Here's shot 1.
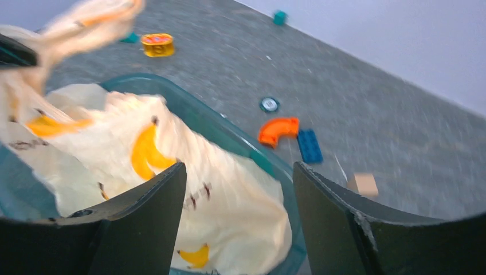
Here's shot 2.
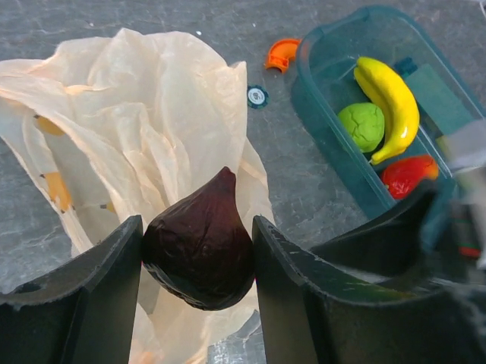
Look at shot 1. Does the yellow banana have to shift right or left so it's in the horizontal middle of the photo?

Right.

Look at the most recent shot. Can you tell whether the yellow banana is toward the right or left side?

Right.

